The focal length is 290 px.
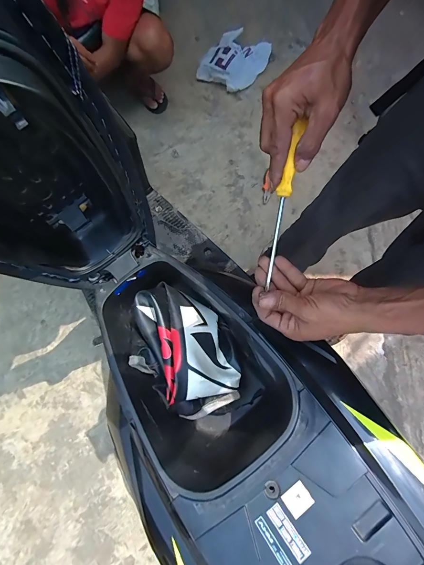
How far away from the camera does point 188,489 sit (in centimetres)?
37.2

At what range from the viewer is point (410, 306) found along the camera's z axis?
32.1cm

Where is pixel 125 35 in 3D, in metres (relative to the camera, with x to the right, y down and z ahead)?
(-0.288, -0.826, 0.965)

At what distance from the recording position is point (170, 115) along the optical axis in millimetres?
1309

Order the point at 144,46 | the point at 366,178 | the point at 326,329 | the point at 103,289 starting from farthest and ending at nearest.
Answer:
the point at 144,46 > the point at 366,178 > the point at 103,289 > the point at 326,329

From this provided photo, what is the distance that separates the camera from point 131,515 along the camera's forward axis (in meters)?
0.90

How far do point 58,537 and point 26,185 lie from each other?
103.1 cm

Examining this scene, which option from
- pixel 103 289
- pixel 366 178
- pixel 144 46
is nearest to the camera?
pixel 103 289

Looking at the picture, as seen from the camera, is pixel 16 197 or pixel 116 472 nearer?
pixel 16 197

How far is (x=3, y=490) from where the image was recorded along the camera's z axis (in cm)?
89.9

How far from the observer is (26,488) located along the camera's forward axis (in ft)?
2.96

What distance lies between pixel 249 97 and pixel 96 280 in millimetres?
1204

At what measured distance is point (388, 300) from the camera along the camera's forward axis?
13.09 inches

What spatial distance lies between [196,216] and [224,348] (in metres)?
0.74

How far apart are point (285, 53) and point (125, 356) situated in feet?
5.27

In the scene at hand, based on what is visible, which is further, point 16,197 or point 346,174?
point 346,174

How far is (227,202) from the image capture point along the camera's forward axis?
119.3 centimetres

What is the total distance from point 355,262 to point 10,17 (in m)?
1.17

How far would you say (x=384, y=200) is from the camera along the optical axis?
0.60m

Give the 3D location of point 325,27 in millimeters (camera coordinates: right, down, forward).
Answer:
(117, -263, 297)

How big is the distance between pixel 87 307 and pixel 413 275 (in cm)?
98.3

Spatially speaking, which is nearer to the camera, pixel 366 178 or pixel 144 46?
pixel 366 178

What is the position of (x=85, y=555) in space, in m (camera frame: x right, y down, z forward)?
(-0.369, 0.793, 0.868)
